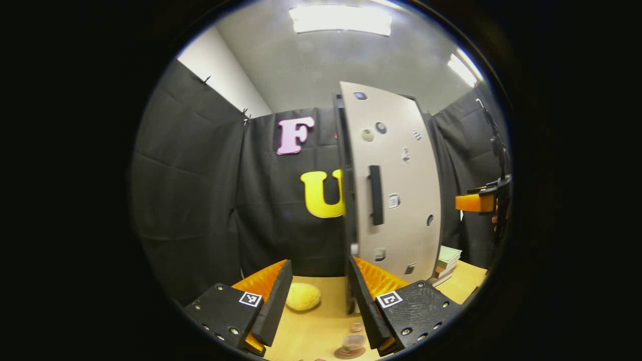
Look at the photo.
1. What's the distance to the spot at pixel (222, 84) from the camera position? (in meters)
roughly 1.362 meters
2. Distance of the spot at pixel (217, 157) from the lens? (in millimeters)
roughly 955 millimeters
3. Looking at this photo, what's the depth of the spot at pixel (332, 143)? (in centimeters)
roughly 104.5 centimeters
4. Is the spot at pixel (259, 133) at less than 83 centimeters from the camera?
no
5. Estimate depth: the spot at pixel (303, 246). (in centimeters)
roughly 89.2 centimeters
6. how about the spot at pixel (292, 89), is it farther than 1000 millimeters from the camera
yes
